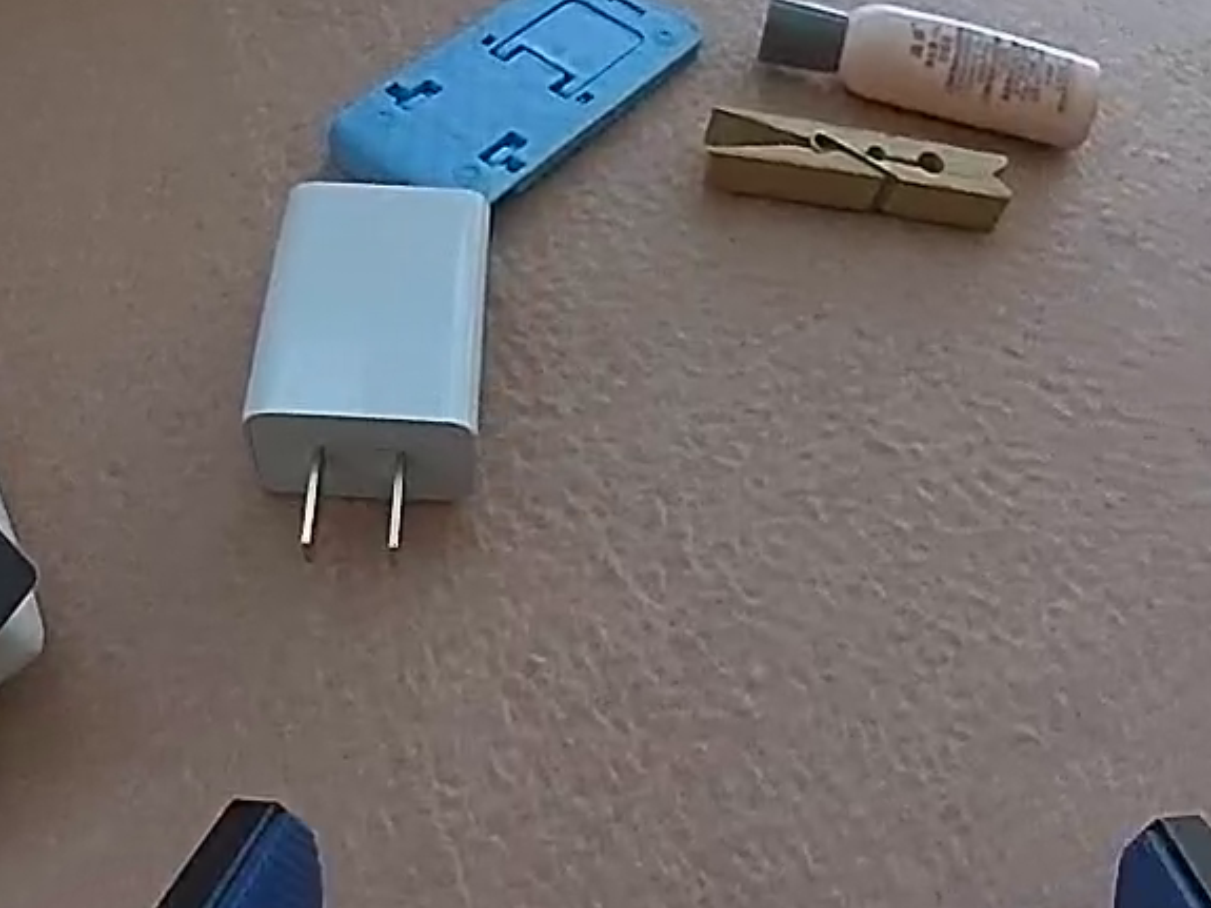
<question>Turning the photo upside down by spinning it 180 degrees, on which side would the white charger appear, left or right?
(1) left
(2) right</question>
<answer>2</answer>
<question>To move the white charger to the centre of the picture, should it be slid left or right?
(1) right
(2) left</question>
<answer>1</answer>
